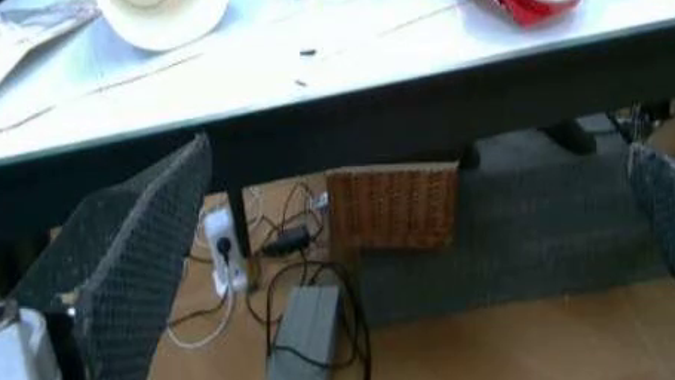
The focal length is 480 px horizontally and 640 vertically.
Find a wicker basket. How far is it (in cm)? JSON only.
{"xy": [386, 205], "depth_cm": 109.8}
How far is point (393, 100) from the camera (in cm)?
26.4
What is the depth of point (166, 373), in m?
1.156
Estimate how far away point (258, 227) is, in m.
1.488
